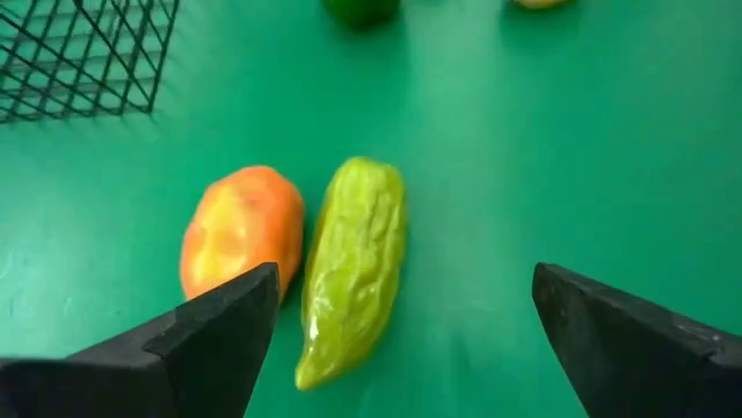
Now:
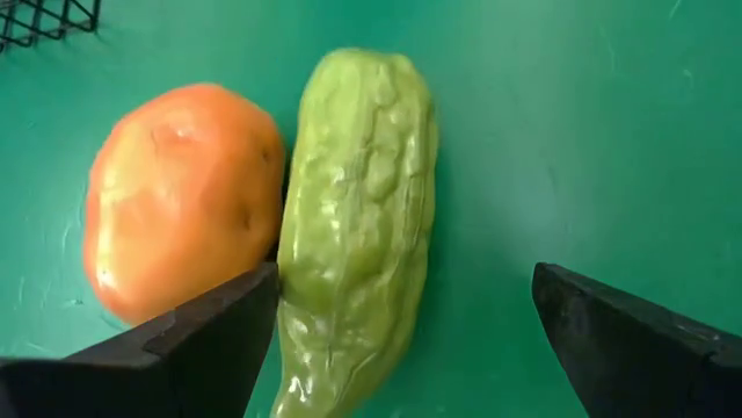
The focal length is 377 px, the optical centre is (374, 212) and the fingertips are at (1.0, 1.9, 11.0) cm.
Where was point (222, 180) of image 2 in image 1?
[278, 226]
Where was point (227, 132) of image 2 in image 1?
[280, 198]
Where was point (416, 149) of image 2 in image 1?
[397, 216]
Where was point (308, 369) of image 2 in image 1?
[324, 337]
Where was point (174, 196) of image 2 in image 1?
[249, 234]
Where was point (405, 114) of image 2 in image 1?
[392, 197]
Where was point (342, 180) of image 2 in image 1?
[357, 228]
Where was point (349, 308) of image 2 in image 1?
[355, 300]
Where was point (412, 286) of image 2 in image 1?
[391, 292]
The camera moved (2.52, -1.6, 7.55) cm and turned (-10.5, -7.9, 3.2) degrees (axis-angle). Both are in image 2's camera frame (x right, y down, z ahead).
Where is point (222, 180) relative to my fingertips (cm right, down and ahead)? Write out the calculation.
In image 1: (278, 226)
Lens distortion: small
Corrected for the turn = (278, 226) rotated by (10.5, 7.9, -3.2) degrees = (330, 161)
Parallax in x = 330 - 222 = 108 px
Pixels from centre = 330 - 374 = -44 px
Depth = (focal length * move right - pixels from centre * move ahead) / parallax = (377 * 2.52 - (-44) * 7.55) / 108 = (950.04 - (-332.2)) / 108 = 1282.24 / 108 = 11.9 cm
Right of the camera = (x - centre x) * depth / focal length = (222 - 374) * 11.9 / 377 = -4.8 cm
Down from the camera = (y - centre y) * depth / focal length = (180 - 212) * 11.9 / 377 = -1.0 cm
Offset = (right, down, depth) - fingertips = (-4.8, -1.0, 11.9) - (1.0, 1.9, 11.0) = (-5.8, -2.9, 0.9) cm
Would the fingertips close on that exact spot? no
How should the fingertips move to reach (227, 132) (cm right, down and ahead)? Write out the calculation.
In image 1: (280, 198)
Lens distortion: small
Corrected for the turn = (280, 198) rotated by (10.5, 7.9, -3.2) degrees = (330, 133)
Parallax in x = 330 - 227 = 103 px
Pixels from centre = 330 - 374 = -44 px
Depth = (focal length * move right - pixels from centre * move ahead) / parallax = (377 * 2.52 - (-44) * 7.55) / 103 = (950.04 - (-332.2)) / 103 = 1282.24 / 103 = 12.4 cm
Right of the camera = (x - centre x) * depth / focal length = (227 - 374) * 12.4 / 377 = -4.8 cm
Down from the camera = (y - centre y) * depth / focal length = (132 - 212) * 12.4 / 377 = -2.6 cm
Offset = (right, down, depth) - fingertips = (-4.8, -2.6, 12.4) - (1.0, 1.9, 11.0) = (-5.8, -4.5, 1.4) cm
Would the fingertips close on that exact spot? no
